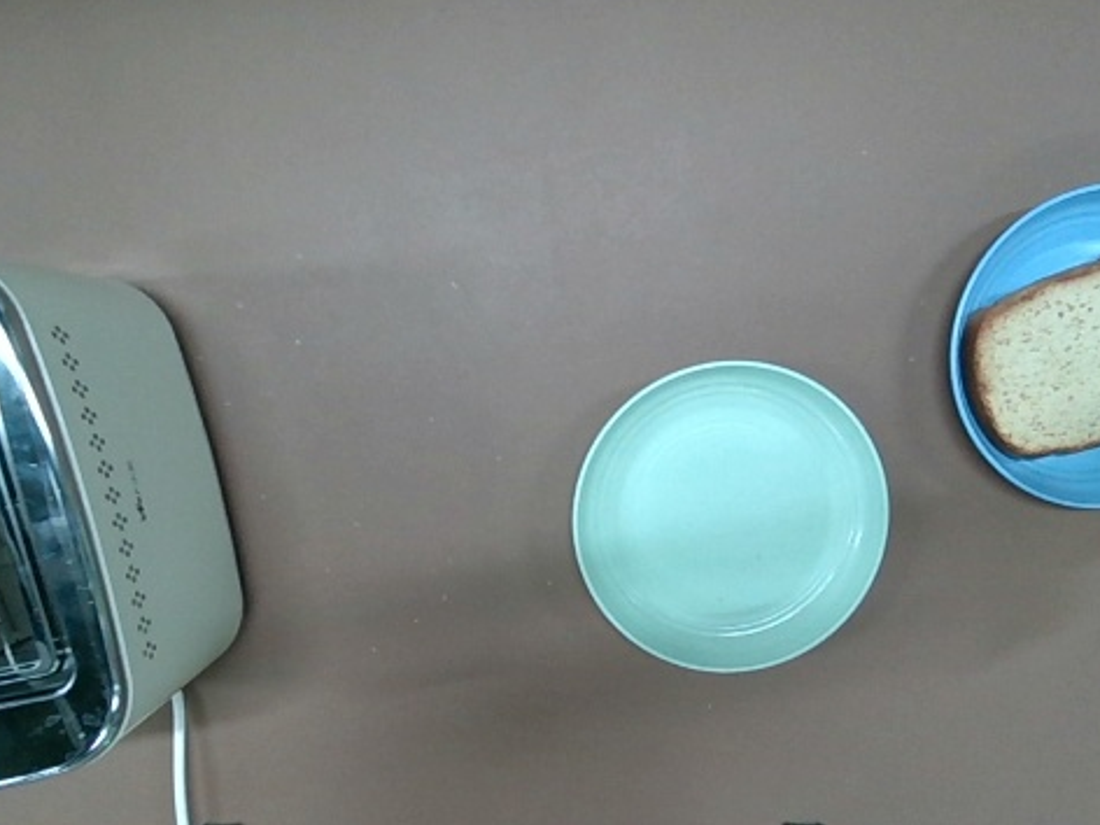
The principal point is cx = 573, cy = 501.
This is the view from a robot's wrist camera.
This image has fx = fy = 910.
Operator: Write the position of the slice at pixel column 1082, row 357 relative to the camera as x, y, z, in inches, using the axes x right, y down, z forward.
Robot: (12.5, -3.5, 22.1)
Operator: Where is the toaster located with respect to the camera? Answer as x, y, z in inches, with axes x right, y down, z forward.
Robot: (-9.7, -1.7, 15.5)
